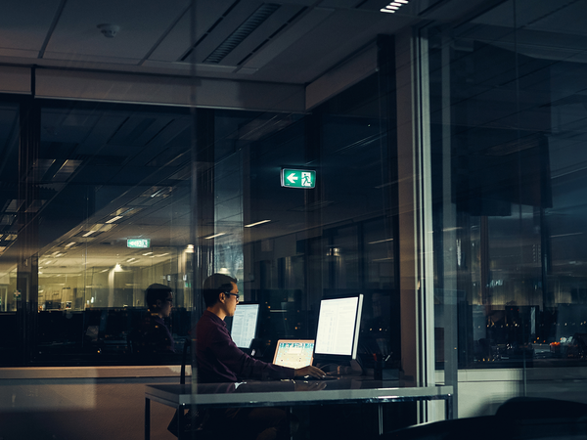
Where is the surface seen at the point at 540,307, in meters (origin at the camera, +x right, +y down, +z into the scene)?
(1.49, 0.53, 4.41)

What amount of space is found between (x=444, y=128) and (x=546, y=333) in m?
1.43

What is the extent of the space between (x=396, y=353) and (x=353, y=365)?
1.85 ft

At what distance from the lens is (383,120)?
16.2ft

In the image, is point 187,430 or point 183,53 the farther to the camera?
point 183,53

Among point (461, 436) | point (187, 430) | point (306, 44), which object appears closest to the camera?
point (461, 436)

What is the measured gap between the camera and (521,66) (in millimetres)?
4743

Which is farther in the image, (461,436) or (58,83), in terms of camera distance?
(58,83)

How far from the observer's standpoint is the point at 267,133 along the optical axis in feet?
19.3

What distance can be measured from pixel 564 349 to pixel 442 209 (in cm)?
111

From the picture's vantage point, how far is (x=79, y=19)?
4630 millimetres

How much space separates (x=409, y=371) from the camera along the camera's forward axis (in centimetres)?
464

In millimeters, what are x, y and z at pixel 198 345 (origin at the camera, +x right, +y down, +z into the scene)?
(-565, 744, 4304)

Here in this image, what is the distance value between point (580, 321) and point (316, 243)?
2003 mm

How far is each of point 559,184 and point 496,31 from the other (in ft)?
3.45

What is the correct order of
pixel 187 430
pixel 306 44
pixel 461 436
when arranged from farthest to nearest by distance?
pixel 306 44
pixel 187 430
pixel 461 436

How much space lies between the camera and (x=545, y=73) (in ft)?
15.3

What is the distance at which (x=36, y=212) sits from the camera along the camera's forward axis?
5237 mm

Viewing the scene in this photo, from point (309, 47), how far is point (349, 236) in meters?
1.40

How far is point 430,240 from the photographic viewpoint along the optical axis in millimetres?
4686

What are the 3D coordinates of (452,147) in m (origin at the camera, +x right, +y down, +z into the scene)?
(1.04, -0.48, 4.77)

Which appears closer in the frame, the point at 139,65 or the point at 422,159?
the point at 422,159

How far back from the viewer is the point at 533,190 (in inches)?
178
